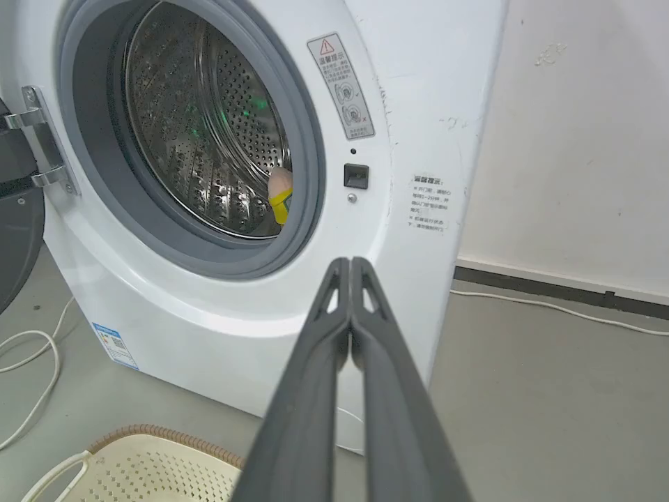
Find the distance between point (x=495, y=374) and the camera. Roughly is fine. The camera is 27 in from point (x=495, y=374).
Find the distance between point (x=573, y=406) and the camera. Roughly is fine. The camera is 24 in from point (x=573, y=406).
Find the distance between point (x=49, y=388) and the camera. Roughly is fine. The camera is 27 in from point (x=49, y=388).
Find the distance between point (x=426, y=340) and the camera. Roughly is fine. The camera is 14 in from point (x=426, y=340).
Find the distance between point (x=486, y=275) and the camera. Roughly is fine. The camera is 35 in from point (x=486, y=275).
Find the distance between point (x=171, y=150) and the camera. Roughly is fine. The camera is 22 in from point (x=171, y=150).
